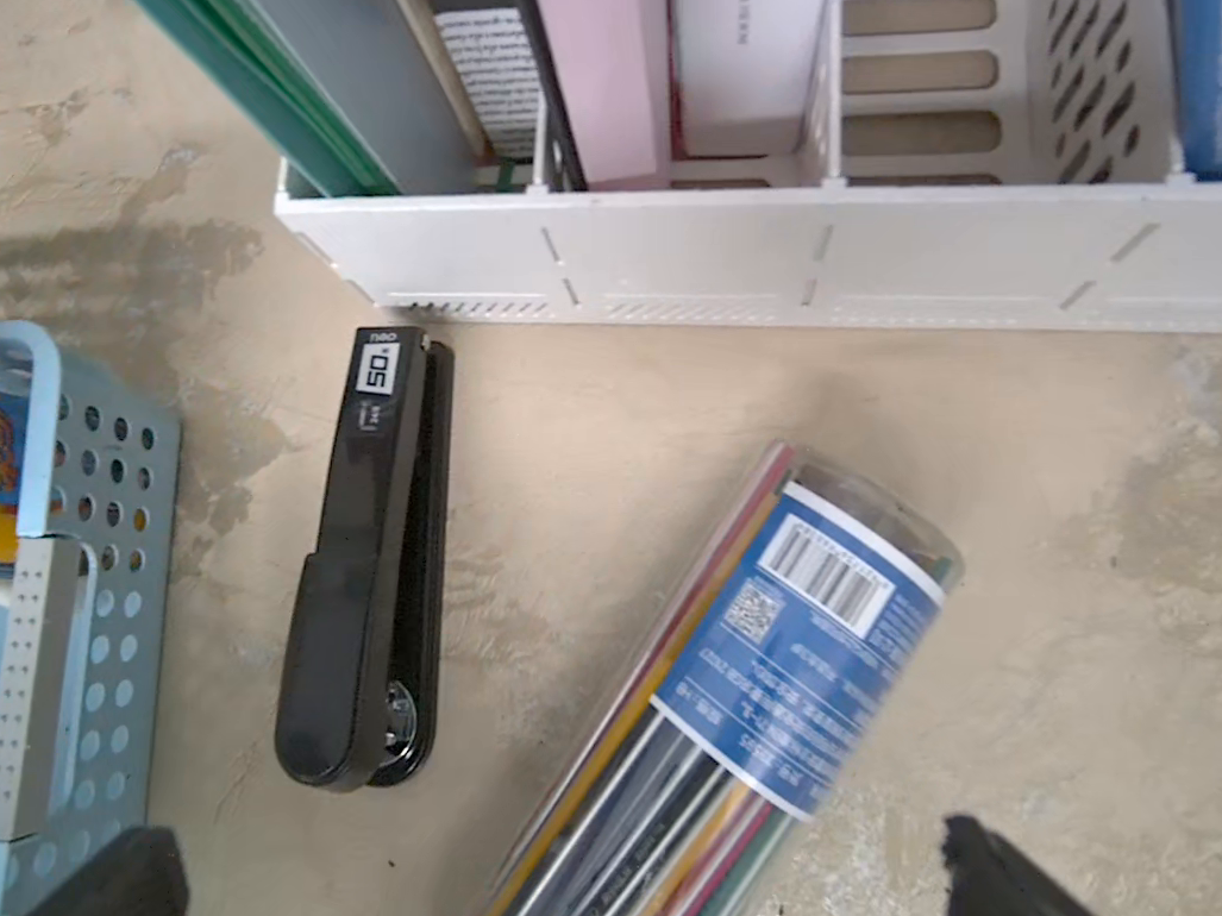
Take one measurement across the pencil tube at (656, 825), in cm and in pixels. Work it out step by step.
Real size ≈ 5.9 cm
Edges: (567, 770), (752, 885)
Size in pixels = √((752 − 567)² + (885 − 770)²) = 218 px
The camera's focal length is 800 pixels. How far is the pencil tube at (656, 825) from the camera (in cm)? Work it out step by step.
Depth = focal length × real size / size in pixels = 800 × 5.9 / 218 = 21.7 cm
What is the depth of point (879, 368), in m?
0.289
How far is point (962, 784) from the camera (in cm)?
25.7
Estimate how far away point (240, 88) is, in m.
0.200
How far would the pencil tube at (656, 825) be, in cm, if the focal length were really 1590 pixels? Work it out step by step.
Depth = focal length × real size / size in pixels = 1590 × 5.9 / 218 = 43.0 cm
